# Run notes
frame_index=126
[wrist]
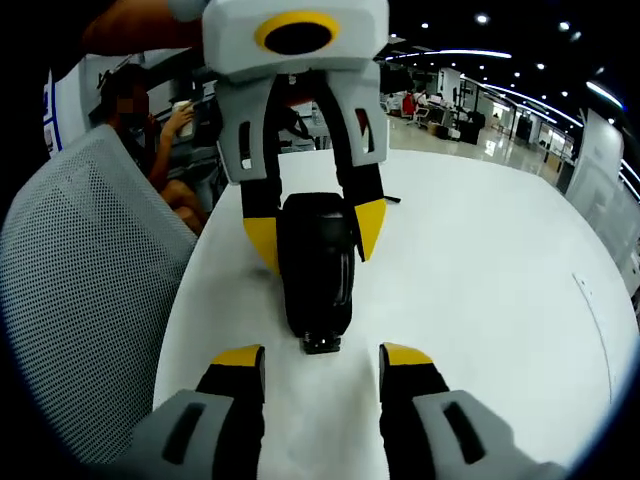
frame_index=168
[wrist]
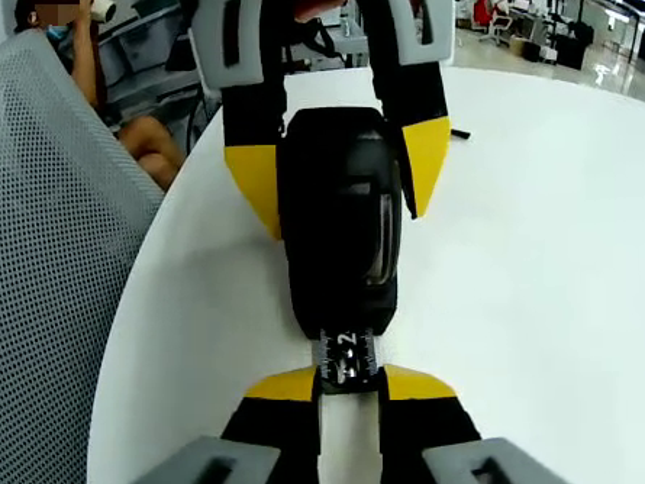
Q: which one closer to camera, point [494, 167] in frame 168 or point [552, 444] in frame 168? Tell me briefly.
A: point [552, 444] in frame 168
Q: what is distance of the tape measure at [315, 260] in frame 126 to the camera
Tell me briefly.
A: 11.5cm, roughly.
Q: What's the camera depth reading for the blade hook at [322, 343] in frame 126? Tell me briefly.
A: Roughly 13.6cm from the viewpoint.
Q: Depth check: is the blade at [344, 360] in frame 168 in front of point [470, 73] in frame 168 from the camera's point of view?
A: Yes.
